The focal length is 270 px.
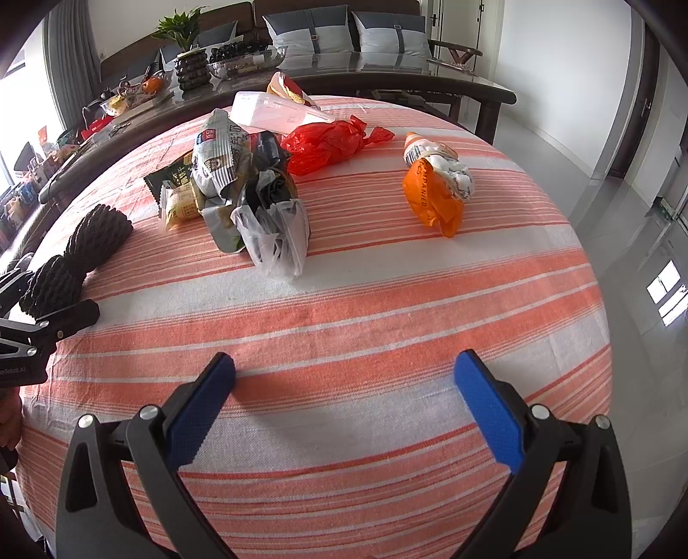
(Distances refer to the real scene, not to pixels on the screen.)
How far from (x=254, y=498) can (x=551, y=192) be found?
167.6 cm

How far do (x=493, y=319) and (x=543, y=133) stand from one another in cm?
267.7

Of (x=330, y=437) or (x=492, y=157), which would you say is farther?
(x=492, y=157)

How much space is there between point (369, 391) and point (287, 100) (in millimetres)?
226

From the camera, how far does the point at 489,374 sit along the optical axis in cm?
8.6

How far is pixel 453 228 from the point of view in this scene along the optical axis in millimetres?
151

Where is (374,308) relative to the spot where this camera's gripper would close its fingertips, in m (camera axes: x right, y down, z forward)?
(0.015, -0.024, 0.002)

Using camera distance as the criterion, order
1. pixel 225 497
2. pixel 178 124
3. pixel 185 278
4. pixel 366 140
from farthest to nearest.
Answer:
pixel 178 124, pixel 366 140, pixel 185 278, pixel 225 497

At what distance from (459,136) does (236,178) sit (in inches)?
11.14

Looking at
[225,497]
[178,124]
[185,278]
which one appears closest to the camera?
[225,497]

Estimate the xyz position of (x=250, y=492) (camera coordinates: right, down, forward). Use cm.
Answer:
(-3.8, 8.4, 7.8)

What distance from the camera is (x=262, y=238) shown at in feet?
0.39

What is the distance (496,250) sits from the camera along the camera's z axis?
0.15 metres

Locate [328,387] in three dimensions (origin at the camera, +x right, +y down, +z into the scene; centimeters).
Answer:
(-0.6, 4.4, 10.8)

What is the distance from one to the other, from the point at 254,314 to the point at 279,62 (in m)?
0.74

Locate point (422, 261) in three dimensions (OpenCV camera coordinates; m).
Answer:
(0.046, -0.013, 0.149)

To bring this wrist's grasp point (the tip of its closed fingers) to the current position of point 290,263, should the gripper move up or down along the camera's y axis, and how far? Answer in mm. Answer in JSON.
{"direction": "up", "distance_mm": 47}

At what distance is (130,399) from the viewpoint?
9.6 cm

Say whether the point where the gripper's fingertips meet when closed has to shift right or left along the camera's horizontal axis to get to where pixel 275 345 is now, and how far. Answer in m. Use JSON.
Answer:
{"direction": "left", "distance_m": 0.033}

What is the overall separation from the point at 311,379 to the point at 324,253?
0.243 ft

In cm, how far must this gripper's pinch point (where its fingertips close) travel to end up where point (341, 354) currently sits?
1.3

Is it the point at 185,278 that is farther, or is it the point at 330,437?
the point at 185,278

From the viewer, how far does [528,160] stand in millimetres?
1283

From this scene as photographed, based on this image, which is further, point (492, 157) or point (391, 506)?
point (492, 157)

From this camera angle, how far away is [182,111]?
36.1 centimetres

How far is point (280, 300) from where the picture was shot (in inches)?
5.28

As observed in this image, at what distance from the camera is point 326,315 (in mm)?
129
